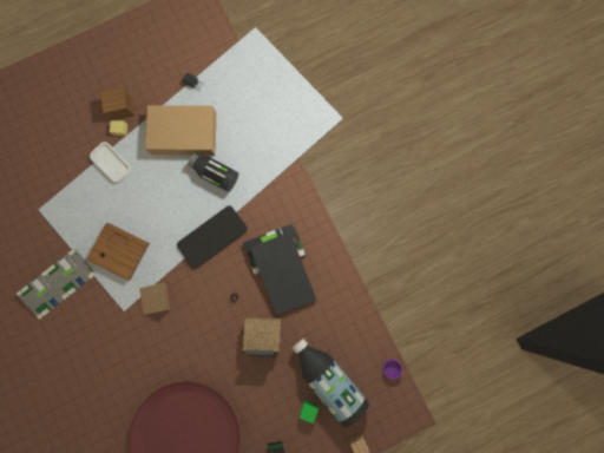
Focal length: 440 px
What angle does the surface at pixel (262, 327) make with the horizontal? 0°
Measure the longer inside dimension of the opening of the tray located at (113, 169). 84 mm
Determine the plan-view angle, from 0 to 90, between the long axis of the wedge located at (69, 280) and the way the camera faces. 51°
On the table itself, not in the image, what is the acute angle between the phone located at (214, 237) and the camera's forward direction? 53°
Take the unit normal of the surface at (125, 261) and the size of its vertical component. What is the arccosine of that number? 0°
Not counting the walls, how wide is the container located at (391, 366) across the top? 36 mm
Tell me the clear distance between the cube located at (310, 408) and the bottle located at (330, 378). 17 mm
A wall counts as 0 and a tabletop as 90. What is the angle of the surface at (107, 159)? 89°
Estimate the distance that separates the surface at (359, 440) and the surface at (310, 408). 115 mm
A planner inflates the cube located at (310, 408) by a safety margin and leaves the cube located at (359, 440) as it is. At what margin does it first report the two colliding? 85 mm
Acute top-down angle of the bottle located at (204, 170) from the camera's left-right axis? 28°
